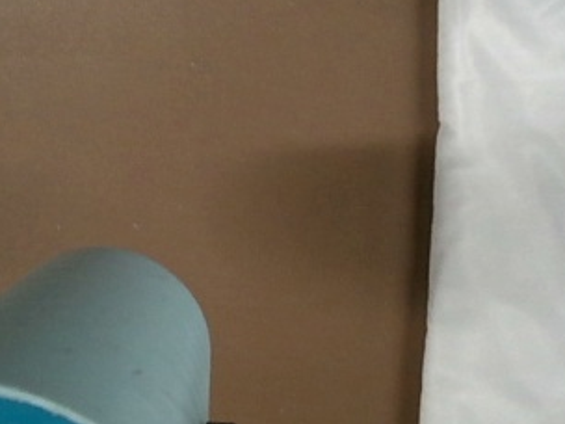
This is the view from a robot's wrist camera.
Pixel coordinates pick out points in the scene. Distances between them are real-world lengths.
> Give an estimate of the distance between point x=229, y=92 and point x=253, y=220. No need to be exact.
60 mm
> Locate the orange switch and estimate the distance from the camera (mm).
I can't spot any orange switch.
> Is a blue cup in the frame?
Yes
